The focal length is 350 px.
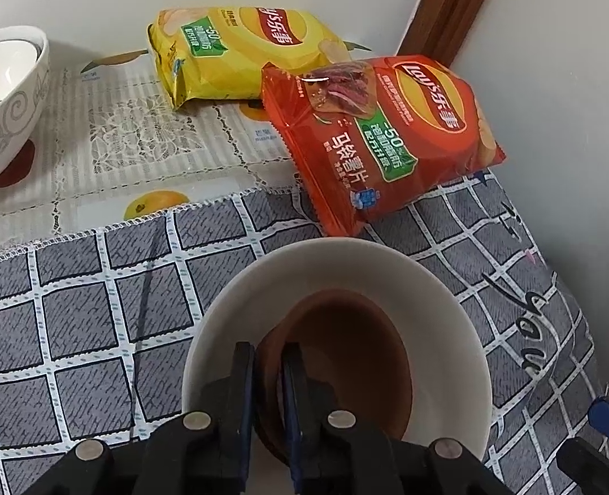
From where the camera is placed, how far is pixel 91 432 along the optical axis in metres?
0.12

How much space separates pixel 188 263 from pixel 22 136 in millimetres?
137

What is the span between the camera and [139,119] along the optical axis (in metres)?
0.23

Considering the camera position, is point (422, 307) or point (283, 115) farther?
point (283, 115)

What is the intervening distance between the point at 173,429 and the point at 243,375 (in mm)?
29

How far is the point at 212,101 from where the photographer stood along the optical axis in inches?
9.96

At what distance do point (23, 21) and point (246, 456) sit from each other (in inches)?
14.32

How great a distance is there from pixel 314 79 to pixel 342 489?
0.20 m

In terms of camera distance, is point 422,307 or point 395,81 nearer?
point 422,307

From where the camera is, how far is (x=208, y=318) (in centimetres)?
10.8

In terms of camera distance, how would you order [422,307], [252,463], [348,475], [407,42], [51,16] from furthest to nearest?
[407,42], [51,16], [422,307], [252,463], [348,475]

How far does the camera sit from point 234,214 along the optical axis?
0.624 ft

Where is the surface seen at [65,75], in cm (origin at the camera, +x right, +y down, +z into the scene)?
(-21.3, -16.4, 23.5)

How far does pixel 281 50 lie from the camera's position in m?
0.25

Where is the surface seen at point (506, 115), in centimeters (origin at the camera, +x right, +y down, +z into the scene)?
(26.7, -17.2, 37.5)

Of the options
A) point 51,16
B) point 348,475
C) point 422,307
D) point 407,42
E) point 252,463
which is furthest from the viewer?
point 407,42

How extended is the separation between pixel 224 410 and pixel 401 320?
0.316 feet

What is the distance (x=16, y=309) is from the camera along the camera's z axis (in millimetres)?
132

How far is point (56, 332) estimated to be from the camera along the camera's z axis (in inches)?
5.28

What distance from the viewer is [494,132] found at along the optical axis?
1.315ft

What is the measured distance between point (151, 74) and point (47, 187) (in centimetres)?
14.4

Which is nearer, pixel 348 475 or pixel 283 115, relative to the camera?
pixel 348 475

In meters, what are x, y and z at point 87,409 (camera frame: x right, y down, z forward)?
(-0.098, 0.075, 0.124)
